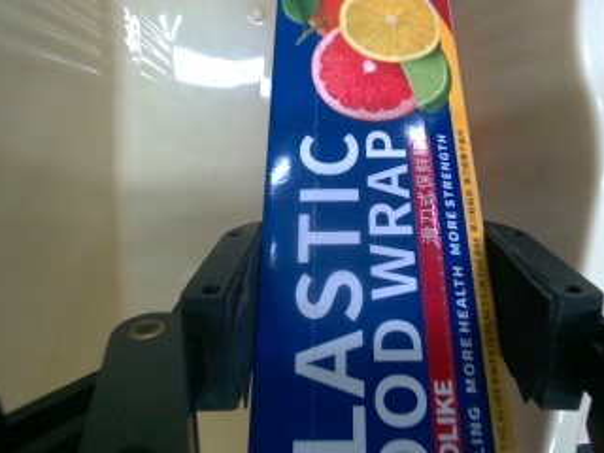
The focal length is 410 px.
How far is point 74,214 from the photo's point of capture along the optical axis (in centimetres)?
17.2

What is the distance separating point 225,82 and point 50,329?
0.450 feet

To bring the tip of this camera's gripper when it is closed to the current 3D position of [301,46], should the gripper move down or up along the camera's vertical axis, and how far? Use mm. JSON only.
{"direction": "up", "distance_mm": 54}

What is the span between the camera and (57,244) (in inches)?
6.27

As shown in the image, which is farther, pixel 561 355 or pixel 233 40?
pixel 233 40

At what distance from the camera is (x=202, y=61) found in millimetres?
211

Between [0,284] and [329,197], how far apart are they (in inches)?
4.09

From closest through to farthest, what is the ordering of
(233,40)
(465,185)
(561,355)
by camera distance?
(561,355) → (465,185) → (233,40)

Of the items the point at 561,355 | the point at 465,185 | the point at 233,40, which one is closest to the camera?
the point at 561,355

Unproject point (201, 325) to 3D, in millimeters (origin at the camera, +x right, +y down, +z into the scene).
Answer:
(-17, 17, 72)

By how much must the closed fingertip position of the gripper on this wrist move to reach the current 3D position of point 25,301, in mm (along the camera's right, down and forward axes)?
(-107, 17, 27)

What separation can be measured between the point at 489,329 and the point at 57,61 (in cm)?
17.0

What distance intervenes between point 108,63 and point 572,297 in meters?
0.21

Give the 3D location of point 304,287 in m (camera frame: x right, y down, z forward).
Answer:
(0.001, 0.013, 0.086)

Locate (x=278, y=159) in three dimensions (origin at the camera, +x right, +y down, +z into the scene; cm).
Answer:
(-0.5, -1.5, 9.4)

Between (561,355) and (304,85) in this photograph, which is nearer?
(561,355)

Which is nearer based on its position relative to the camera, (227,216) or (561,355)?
(561,355)

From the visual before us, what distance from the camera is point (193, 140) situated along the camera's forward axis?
0.22 meters

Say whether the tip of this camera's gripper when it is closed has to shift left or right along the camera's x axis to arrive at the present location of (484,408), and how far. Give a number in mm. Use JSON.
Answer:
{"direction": "right", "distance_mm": 18}

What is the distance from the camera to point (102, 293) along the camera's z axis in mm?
202

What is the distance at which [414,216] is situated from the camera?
89 millimetres

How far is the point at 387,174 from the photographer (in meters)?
0.09

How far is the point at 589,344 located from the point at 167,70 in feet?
0.69

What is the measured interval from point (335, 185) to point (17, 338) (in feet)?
0.38

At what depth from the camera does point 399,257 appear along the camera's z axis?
0.09 metres

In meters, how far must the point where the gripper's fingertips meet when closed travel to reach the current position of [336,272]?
0.03

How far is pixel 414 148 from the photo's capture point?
0.306 feet
